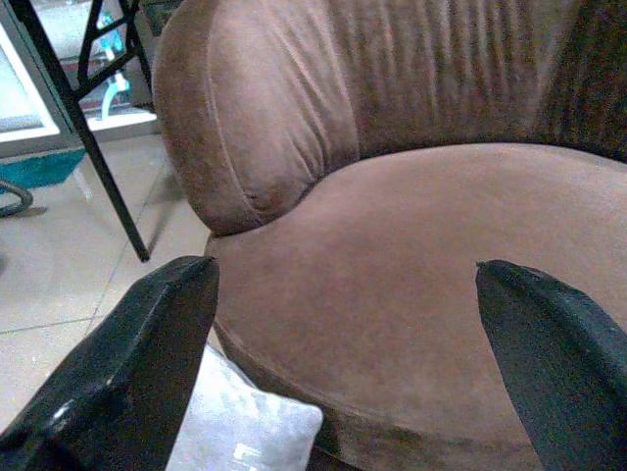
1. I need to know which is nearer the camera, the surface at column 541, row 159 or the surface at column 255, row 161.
The surface at column 255, row 161.
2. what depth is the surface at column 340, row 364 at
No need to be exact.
15 in.
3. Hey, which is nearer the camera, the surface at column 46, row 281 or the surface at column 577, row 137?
The surface at column 577, row 137.
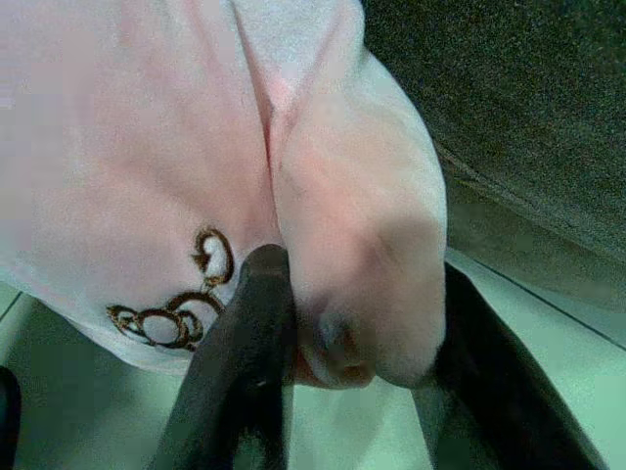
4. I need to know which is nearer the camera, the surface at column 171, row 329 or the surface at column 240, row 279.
The surface at column 240, row 279.
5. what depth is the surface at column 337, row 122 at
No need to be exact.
3 in.
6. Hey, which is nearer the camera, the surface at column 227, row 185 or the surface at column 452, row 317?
The surface at column 452, row 317.
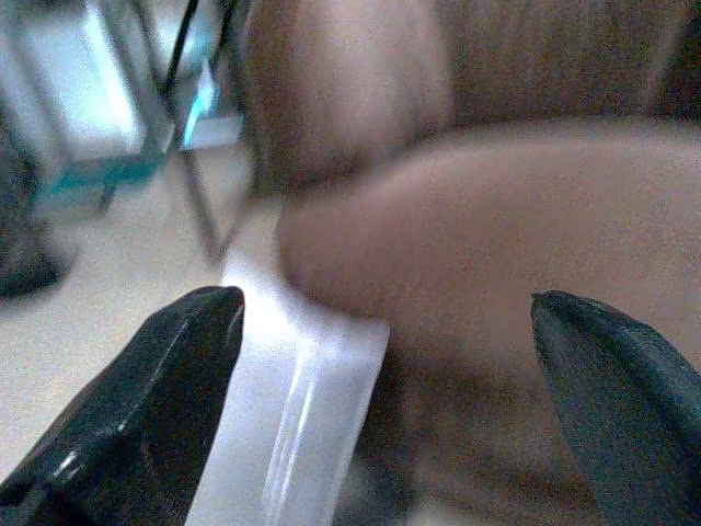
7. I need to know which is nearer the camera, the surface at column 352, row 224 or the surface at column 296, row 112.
The surface at column 352, row 224.
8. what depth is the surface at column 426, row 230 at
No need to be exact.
16 in.
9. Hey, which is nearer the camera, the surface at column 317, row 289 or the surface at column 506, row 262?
The surface at column 506, row 262.
